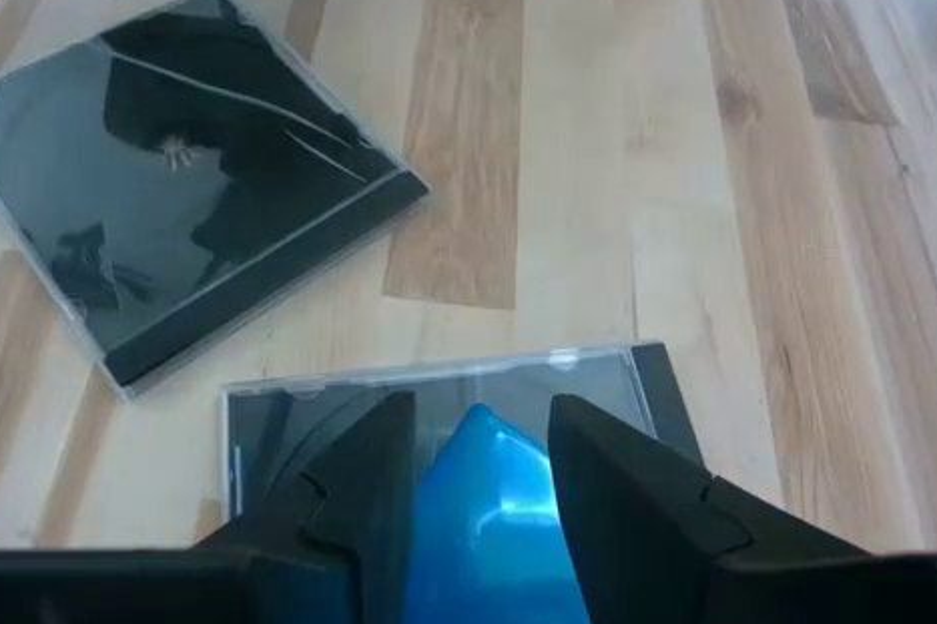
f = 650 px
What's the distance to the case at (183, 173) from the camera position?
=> 240 mm
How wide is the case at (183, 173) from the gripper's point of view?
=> 128 mm
